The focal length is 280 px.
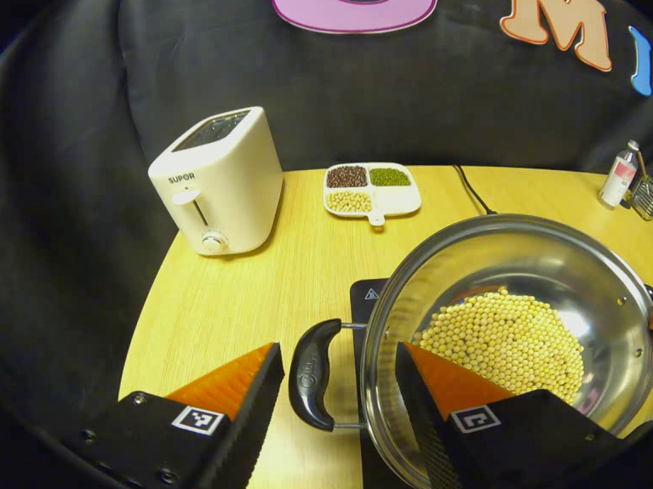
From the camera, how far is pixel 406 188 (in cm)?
41.4

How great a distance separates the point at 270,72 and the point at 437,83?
275 mm

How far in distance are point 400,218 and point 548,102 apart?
0.424 m

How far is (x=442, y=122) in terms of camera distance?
1.334 feet

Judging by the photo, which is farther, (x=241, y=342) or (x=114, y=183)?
(x=114, y=183)

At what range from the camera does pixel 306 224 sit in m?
0.387

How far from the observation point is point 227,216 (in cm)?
29.6

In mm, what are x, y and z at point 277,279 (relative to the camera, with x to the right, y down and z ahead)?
(-58, 47, 319)

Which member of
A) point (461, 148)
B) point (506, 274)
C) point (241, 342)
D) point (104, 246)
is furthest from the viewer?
point (461, 148)

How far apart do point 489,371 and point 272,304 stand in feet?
0.756

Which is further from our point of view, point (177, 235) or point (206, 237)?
point (177, 235)

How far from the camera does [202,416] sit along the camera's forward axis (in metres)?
0.066

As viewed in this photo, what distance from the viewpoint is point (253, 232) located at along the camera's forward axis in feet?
1.074

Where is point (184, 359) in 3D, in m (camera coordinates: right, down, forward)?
(-0.155, 0.143, 0.243)

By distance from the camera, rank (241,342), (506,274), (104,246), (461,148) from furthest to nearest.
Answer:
(461,148) → (104,246) → (241,342) → (506,274)

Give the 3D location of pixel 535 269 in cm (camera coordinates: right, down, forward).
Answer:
(19.0, 2.8, 19.5)

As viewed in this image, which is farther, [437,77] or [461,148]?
[461,148]

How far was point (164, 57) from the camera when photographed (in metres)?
0.298

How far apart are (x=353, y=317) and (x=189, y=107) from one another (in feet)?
1.557

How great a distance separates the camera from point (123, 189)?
0.378 m

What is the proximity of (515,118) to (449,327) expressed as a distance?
18.48 inches

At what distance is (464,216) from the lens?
379mm

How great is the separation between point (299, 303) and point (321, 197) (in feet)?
0.703
